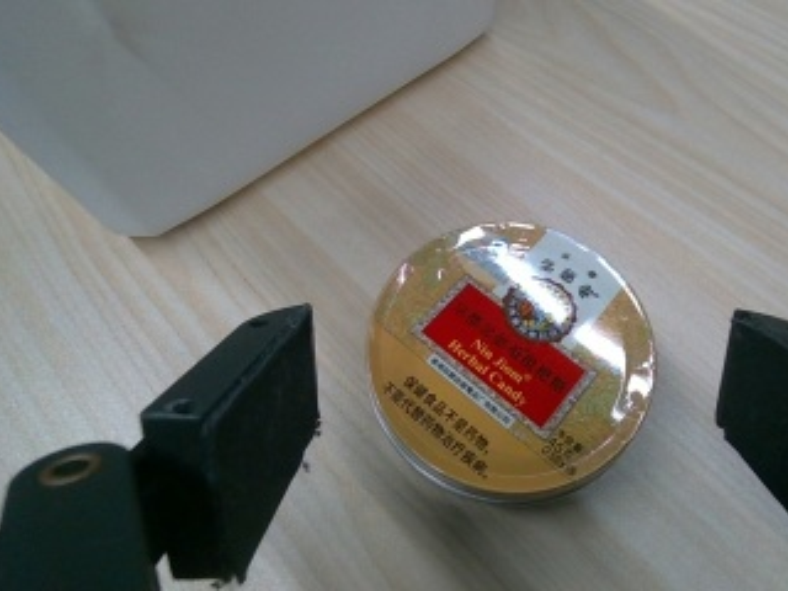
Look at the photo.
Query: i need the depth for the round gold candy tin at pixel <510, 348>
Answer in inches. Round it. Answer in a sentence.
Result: Along the camera's viewing axis, the round gold candy tin at pixel <510, 348> is 5 in out.
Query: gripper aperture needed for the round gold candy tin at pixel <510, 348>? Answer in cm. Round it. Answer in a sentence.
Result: Width-wise, the round gold candy tin at pixel <510, 348> comes in at 7 cm.
